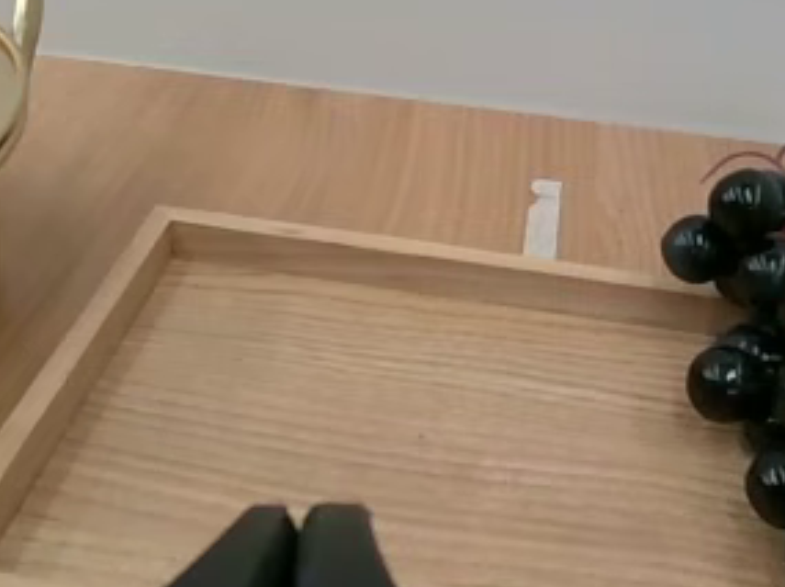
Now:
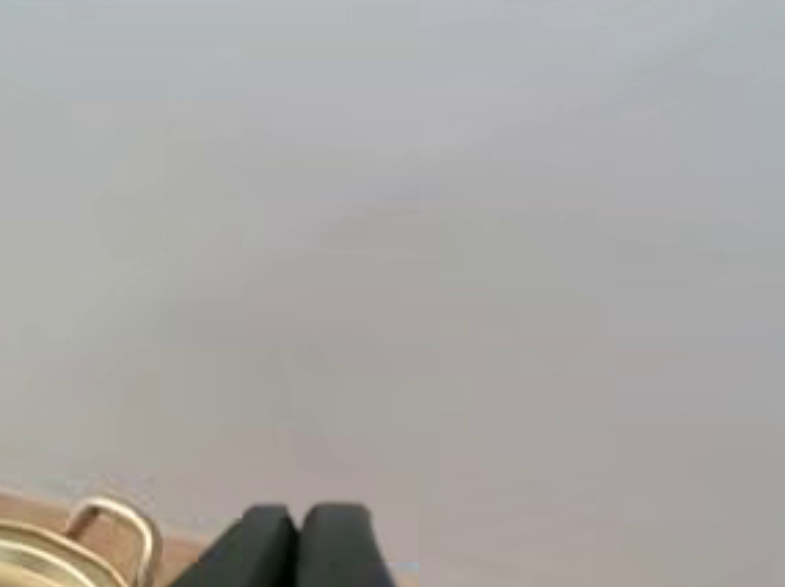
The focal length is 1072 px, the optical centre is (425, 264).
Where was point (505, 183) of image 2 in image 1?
out of view
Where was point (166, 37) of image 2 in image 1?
out of view
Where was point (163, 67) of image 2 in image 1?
out of view
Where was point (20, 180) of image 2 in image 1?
out of view
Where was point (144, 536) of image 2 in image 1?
out of view
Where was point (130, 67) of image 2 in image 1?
out of view
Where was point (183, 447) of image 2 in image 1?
out of view
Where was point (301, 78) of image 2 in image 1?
out of view
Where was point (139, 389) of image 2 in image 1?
out of view
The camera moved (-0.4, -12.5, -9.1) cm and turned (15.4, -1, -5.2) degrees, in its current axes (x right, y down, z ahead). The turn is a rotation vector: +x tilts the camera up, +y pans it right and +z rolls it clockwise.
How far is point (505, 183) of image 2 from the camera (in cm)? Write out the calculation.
Same point in image 1: out of view, so can't triangulate
Depth by eye: about 49.1 cm
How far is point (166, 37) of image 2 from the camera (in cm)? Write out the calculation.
Same point in image 1: out of view, so can't triangulate
Depth by eye: about 49.8 cm
